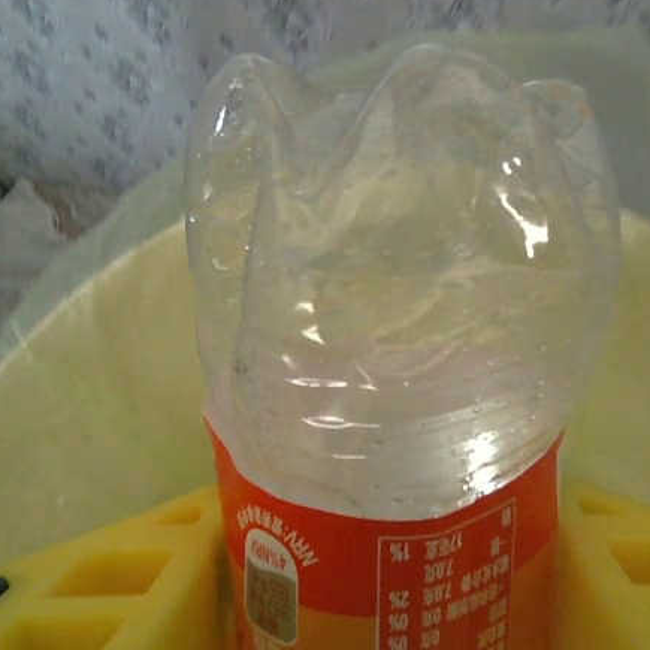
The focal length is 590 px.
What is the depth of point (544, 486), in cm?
7.1
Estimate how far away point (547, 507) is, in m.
0.07
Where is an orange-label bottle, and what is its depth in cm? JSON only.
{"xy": [463, 579], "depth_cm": 6.3}
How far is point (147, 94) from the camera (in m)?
0.50
